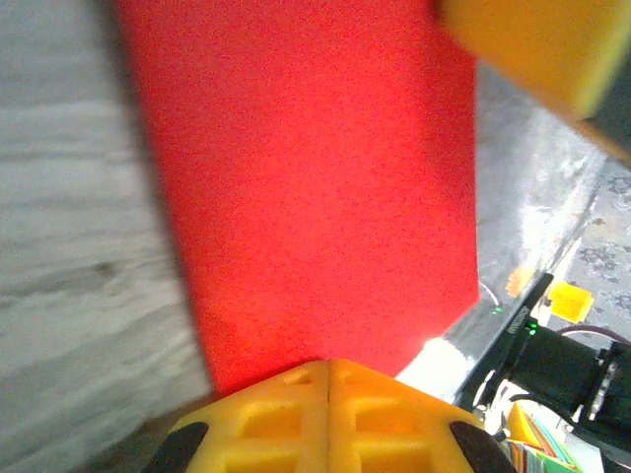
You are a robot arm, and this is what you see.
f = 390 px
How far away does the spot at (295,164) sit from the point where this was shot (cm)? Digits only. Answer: 6.8
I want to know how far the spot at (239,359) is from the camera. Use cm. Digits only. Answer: 7.8
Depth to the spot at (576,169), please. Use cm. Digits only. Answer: 31.9
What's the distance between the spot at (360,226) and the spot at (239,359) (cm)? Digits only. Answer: 4.0
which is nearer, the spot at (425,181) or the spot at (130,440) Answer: spot at (130,440)
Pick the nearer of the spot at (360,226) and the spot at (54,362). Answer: spot at (54,362)
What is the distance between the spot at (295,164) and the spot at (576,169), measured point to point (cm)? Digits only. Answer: 33.5
